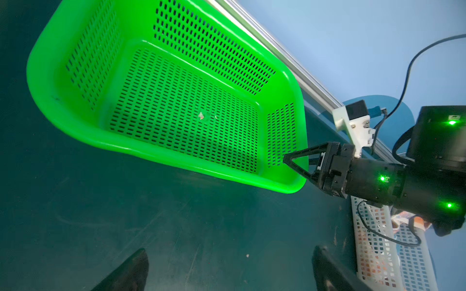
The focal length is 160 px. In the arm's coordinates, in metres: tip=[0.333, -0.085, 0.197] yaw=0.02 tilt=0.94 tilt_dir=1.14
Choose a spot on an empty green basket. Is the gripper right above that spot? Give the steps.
Empty green basket: at (202, 37)
Going straight down, the gripper lands at: (165, 230)
Error right in the image ≈ 0.014 m
Error up in the image ≈ 0.302 m
Image right, in the arm's axes = (cos(yaw), sin(yaw)) = (cos(0.02), sin(0.02)) = (1.000, 0.020)
Image up, in the arm's axes = (-sin(yaw), cos(yaw)) = (-0.020, 1.000)
Move = error right × image right + error up × image up = 0.014 × (1.000, 0.020) + 0.302 × (-0.020, 1.000) = (0.008, 0.302) m
Goal = tip + move = (0.333, -0.085) + (0.008, 0.302) = (0.341, 0.217) m
Length of the move = √(0.008² + 0.302²) = 0.302 m
Lined up (within 0.02 m)? 0.302 ≥ 0.02, so no
